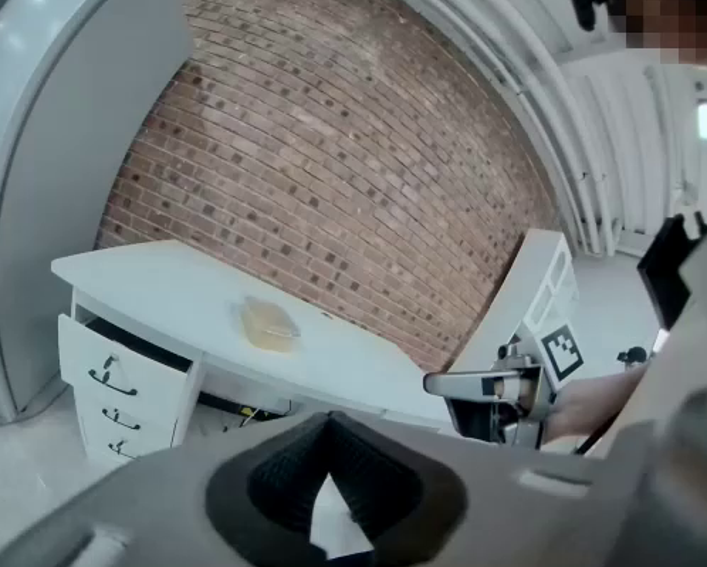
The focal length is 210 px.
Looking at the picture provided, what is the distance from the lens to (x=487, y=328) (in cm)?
135.0

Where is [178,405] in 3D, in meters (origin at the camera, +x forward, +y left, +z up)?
(0.310, 0.359, -0.244)

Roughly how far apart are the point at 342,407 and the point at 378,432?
1.343 ft

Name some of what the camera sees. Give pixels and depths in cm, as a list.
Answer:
- point (331, 418): 9.0 cm

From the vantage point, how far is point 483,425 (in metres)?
0.219

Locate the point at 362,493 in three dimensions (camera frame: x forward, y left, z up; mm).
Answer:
(68, -7, -91)

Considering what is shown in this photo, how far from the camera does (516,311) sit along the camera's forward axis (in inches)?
49.02

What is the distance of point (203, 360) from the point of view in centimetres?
30.9

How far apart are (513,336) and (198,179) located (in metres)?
1.867

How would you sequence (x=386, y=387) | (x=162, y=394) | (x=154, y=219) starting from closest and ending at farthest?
(x=162, y=394), (x=386, y=387), (x=154, y=219)

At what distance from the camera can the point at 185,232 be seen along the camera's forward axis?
0.724 m

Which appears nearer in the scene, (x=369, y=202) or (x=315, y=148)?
(x=315, y=148)

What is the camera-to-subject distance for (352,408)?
1.427ft

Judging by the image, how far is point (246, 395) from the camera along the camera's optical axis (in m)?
0.930

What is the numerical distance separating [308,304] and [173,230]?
66.8cm

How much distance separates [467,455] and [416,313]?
1241 millimetres

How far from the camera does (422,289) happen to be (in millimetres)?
1220

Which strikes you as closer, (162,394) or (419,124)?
(162,394)
